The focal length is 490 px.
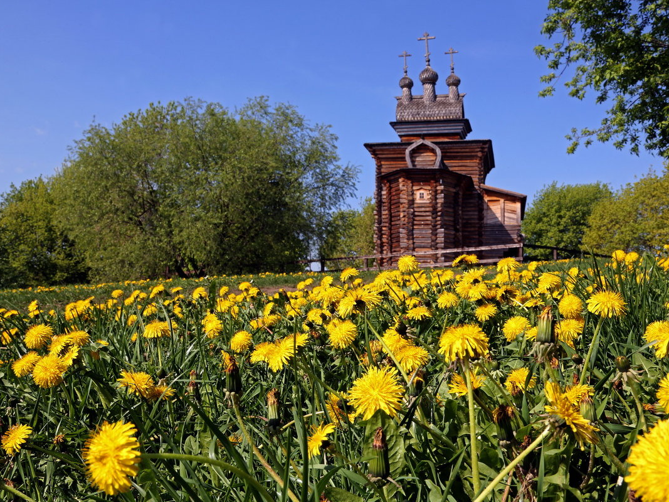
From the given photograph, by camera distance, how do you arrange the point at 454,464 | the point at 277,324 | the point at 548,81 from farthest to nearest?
the point at 548,81, the point at 277,324, the point at 454,464

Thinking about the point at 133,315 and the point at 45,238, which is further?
the point at 45,238

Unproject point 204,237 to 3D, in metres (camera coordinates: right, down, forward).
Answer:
(-5.94, -0.62, 22.29)

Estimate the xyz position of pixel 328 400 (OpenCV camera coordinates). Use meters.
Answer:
(-0.02, 0.57, 1.84)

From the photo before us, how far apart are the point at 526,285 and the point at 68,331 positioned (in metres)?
3.03

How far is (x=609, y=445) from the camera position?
4.16ft

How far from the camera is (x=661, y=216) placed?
3579 centimetres

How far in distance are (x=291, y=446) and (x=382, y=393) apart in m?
0.62

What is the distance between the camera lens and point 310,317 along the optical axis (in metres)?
2.62

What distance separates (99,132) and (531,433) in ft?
93.3

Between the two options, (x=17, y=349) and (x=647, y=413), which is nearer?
(x=647, y=413)

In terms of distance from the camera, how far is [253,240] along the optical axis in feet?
81.2

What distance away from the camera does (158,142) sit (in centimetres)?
2504

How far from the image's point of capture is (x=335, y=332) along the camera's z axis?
1.91 meters

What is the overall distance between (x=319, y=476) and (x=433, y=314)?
1.56m

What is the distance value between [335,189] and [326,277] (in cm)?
2478

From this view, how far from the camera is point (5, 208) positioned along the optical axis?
44.5 m

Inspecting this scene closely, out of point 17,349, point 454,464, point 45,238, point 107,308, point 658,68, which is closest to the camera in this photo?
point 454,464

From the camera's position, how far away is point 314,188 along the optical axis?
89.4ft

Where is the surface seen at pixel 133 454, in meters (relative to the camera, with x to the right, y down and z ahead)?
(-0.32, 0.32, 0.77)

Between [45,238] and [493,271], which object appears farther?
[45,238]

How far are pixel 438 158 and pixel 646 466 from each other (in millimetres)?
25095

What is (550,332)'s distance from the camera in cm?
135
